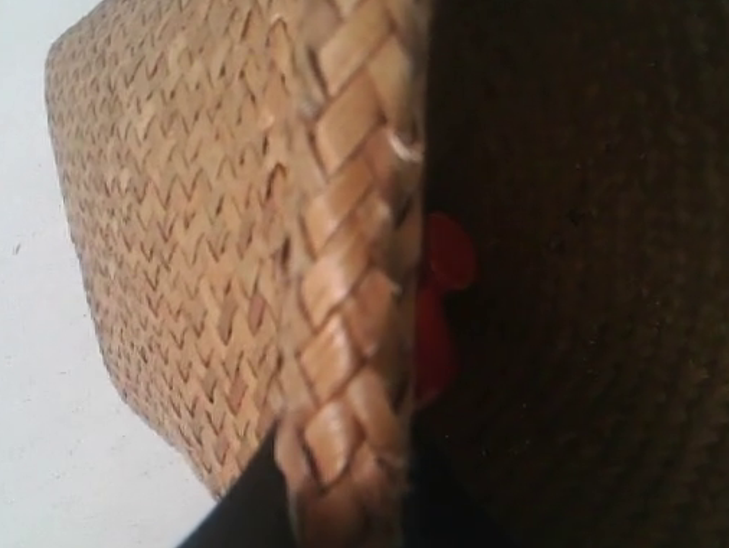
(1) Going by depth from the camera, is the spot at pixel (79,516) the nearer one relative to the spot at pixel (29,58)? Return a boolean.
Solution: True
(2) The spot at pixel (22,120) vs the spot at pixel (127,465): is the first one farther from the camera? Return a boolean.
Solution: True
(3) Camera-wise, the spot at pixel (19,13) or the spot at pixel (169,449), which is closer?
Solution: The spot at pixel (169,449)
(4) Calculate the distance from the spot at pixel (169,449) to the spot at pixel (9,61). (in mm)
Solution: Roughly 268 millimetres
